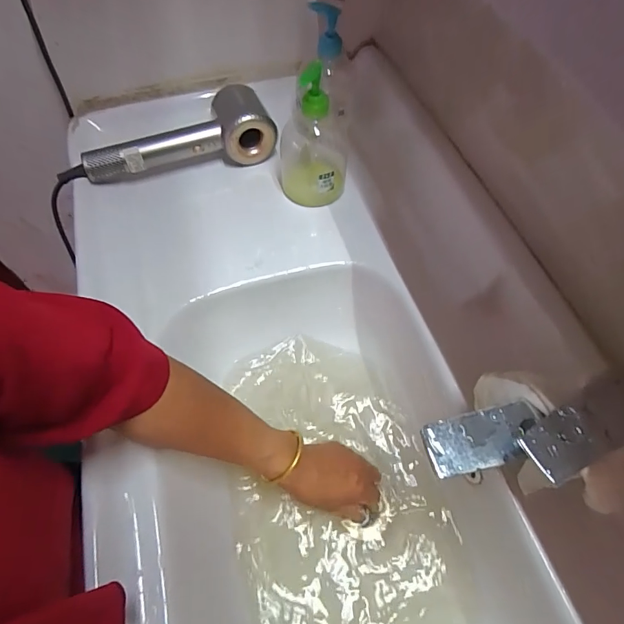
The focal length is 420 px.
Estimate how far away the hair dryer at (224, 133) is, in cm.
59.8
